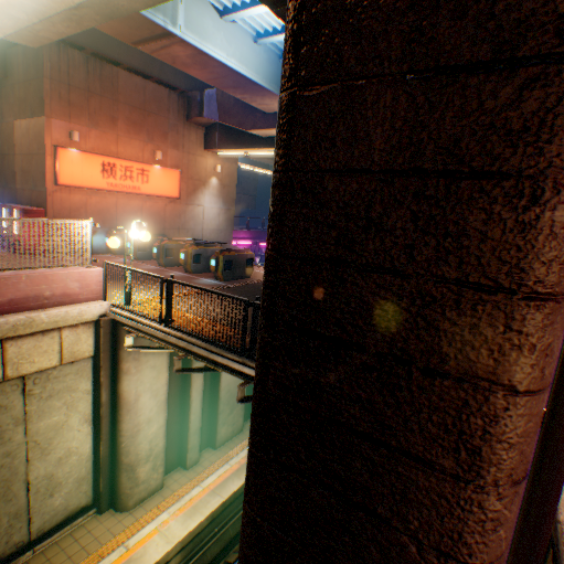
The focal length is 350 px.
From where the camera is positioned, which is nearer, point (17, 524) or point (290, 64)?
point (290, 64)

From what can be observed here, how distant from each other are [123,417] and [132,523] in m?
3.10

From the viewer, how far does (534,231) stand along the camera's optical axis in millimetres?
1263

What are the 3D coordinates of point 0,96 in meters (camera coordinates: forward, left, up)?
(16.62, 13.38, 8.82)

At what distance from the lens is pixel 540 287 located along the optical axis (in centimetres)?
129

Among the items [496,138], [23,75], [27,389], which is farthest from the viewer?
[23,75]

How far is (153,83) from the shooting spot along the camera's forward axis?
2002 cm

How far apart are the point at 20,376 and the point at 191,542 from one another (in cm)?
671

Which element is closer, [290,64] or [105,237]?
[290,64]

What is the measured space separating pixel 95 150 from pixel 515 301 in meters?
18.9

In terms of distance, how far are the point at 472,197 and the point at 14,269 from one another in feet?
30.4

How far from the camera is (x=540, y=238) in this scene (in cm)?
126

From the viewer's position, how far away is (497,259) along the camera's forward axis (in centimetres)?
133

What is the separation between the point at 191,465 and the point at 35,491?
482 centimetres

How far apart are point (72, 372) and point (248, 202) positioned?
58.5 metres

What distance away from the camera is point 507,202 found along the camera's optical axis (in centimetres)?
129

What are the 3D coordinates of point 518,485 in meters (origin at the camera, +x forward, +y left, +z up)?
(1.51, -1.00, -0.86)

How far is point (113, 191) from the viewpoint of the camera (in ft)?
56.6

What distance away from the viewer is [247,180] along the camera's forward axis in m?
63.7

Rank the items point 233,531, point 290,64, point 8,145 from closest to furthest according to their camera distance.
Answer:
point 290,64
point 233,531
point 8,145

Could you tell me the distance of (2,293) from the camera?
763cm

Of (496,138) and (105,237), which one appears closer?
(496,138)

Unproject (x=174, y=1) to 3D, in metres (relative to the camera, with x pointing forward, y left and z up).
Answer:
(10.06, 3.08, 8.05)
